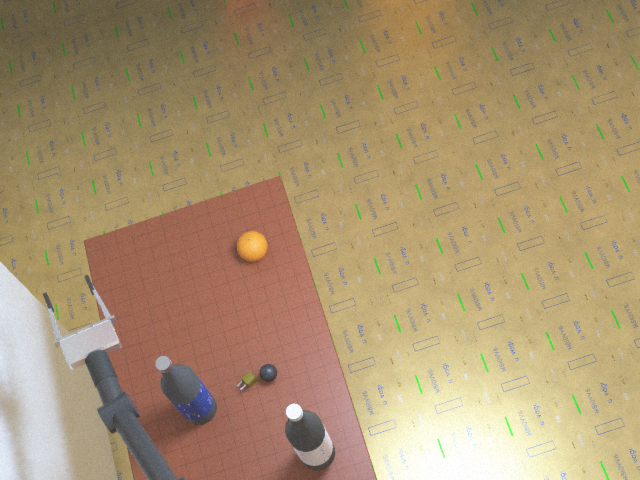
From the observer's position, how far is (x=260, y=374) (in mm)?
2420

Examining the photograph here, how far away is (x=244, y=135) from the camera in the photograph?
352.5 centimetres

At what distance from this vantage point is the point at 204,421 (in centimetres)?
240.8

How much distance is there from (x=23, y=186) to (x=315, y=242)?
3.272ft

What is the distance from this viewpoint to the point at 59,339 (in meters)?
2.23

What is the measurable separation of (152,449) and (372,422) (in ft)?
3.71

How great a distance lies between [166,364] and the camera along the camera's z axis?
217.0cm

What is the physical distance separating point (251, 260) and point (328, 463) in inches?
20.12

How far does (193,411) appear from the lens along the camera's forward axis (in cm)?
233.8

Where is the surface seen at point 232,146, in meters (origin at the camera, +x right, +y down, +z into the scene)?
(-0.280, -0.299, 3.514)

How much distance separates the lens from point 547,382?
3.02 metres

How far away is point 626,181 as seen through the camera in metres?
3.25

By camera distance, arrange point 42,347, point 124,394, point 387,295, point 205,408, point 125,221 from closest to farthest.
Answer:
1. point 124,394
2. point 205,408
3. point 42,347
4. point 387,295
5. point 125,221

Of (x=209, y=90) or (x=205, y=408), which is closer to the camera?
(x=205, y=408)

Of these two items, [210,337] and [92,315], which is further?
[92,315]

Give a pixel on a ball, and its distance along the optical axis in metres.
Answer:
(268, 372), 2.411 metres

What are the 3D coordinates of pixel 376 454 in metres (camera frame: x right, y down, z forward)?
(0.155, 0.587, 3.007)

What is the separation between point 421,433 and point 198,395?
0.91 metres
